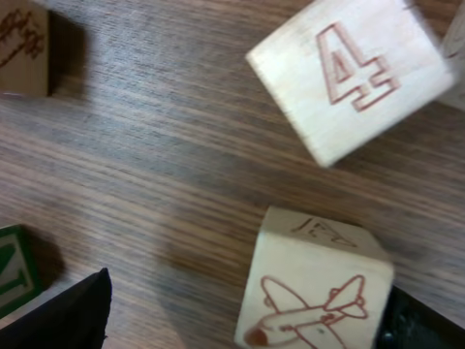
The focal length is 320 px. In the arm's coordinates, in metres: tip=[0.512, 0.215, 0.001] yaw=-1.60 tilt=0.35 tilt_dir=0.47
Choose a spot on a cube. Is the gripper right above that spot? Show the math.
Cube: pixel (321, 274)
Where the gripper would land: (240, 273)
Offset right in the image ≈ 0.024 m
Offset up in the image ≈ 0.016 m
Image right, in the arm's axes = (cos(yaw), sin(yaw)) = (cos(-1.60), sin(-1.60)) = (-0.029, -1.000)
Image up, in the arm's axes = (-sin(yaw), cos(yaw)) = (1.000, -0.029)
Move = offset right * image right + offset up * image up = 0.024 * (-0.029, -1.000) + 0.016 * (1.000, -0.029) = (0.015, -0.024) m
Target = tip + move = (0.512, 0.215) + (0.015, -0.024) = (0.527, 0.191) m
Length of the move = sqrt(0.015^2 + (-0.024)^2) = 0.028 m
Lined up (within 0.02 m)? 0.028 >= 0.02, so no
